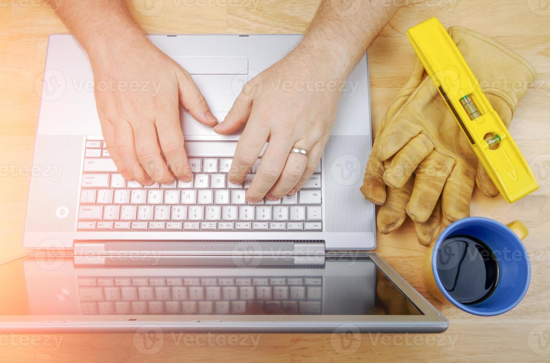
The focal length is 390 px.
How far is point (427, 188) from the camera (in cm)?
42.8
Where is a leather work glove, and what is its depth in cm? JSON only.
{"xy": [438, 142], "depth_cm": 43.6}
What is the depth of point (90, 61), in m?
0.468
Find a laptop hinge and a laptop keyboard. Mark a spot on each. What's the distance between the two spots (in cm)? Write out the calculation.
Laptop hinge: pixel (198, 253), depth ≈ 42.9 cm
Laptop keyboard: pixel (187, 200), depth ≈ 43.7 cm
Difference in the image plane ≈ 5.9 cm
Depth difference = 43.7 - 42.9 = 0.8 cm
Distance = √(difference in the image plane² + depth difference²) = √(5.9² + 0.8²) = 6.0 cm
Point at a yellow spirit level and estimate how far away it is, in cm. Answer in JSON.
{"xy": [473, 110], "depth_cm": 41.5}
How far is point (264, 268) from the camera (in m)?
0.413
